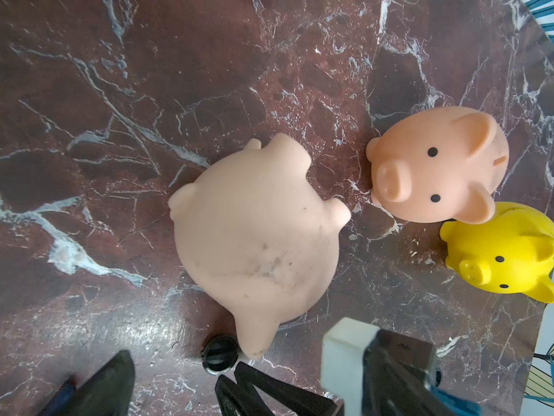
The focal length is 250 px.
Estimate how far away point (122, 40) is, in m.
0.18
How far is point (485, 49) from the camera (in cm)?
35.7
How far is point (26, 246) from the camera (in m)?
0.17
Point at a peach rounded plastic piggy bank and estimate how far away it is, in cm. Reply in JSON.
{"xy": [437, 160], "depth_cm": 20.4}
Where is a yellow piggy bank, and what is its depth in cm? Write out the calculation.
Location: (503, 253)
Opposite edges: (494, 292), (511, 202)
Size in the image = sqrt((511 - 494)^2 + (292 - 202)^2) = 92 px
Actual size ≈ 10.8 cm
Depth = focal length * actual size / size in the image = 250 * 10.8 / 92 = 29.3 cm
